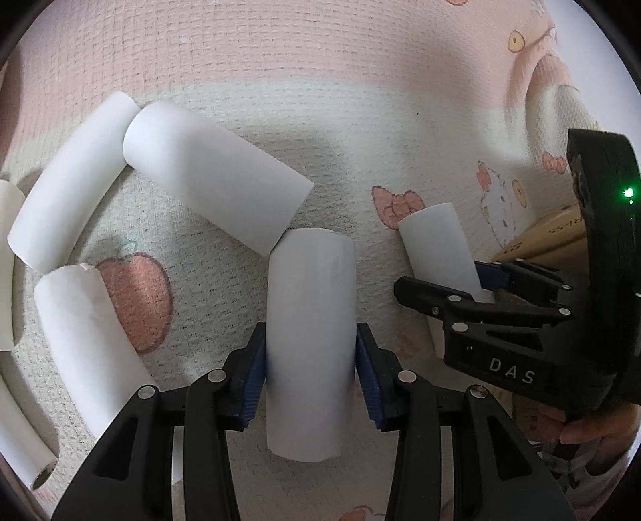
pixel (168, 281) camera depth (centimetres):
11.2
direct distance pixel (250, 90)–pixel (222, 388) (centimetres):
19.0
farther target (pixel (250, 90), pixel (298, 388)):
pixel (250, 90)
range to pixel (218, 300) (centimetres):
12.1
depth of pixel (393, 261) (centimetres):
16.5
farther of pixel (188, 368) and pixel (222, 388):
pixel (188, 368)
